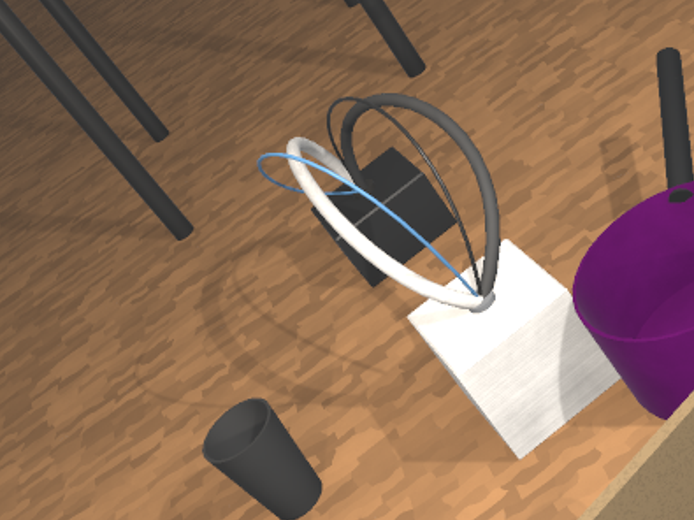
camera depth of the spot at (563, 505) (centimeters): 90.5
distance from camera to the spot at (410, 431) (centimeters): 107.3
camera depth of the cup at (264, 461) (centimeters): 103.0
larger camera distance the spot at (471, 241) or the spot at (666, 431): spot at (471, 241)
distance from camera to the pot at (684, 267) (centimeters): 98.8
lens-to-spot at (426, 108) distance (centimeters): 102.8
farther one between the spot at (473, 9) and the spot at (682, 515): spot at (473, 9)
